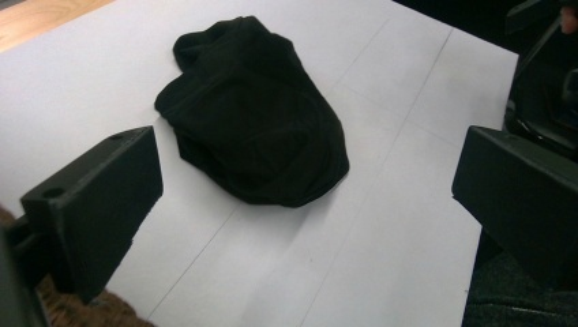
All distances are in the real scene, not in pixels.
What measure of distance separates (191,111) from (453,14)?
1111 mm

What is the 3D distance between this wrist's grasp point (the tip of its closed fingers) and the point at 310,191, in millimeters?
133

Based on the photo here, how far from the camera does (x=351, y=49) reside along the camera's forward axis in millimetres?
405

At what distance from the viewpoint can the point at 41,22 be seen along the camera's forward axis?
35.5cm

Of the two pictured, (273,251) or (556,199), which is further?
(273,251)

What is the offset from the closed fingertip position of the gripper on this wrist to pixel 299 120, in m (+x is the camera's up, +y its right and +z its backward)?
(0.029, 0.003, -0.122)

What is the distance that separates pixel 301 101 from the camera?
24.7 cm

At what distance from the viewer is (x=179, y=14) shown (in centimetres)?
39.2

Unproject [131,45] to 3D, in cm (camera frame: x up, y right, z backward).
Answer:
(13.9, -18.5, -34.4)

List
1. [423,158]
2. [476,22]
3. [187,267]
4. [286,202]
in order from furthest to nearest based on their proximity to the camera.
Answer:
[476,22] > [423,158] > [286,202] > [187,267]

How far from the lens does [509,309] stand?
0.230m

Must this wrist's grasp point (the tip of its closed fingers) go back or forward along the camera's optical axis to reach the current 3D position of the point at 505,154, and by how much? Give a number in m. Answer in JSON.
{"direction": "back", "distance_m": 0.034}

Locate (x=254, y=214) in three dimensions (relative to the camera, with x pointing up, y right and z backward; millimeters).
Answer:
(-43, -30, -254)

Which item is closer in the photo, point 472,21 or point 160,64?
point 160,64

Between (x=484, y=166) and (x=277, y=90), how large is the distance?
184 millimetres

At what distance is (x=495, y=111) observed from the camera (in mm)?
383

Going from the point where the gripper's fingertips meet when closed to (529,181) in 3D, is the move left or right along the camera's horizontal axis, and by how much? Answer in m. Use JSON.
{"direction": "right", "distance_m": 0.051}

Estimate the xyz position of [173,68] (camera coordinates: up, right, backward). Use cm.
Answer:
(10.8, -13.1, -33.5)

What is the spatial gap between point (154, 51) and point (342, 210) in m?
0.281

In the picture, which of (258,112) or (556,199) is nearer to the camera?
(556,199)

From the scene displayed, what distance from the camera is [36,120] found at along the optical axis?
0.270m

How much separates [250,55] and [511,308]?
296mm

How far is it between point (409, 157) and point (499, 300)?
0.487 feet

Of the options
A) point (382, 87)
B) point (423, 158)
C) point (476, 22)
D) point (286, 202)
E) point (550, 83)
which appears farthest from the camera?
point (476, 22)

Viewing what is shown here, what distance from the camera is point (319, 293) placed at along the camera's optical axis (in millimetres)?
227

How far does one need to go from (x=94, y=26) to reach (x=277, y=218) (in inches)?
12.73

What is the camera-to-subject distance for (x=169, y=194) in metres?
0.251
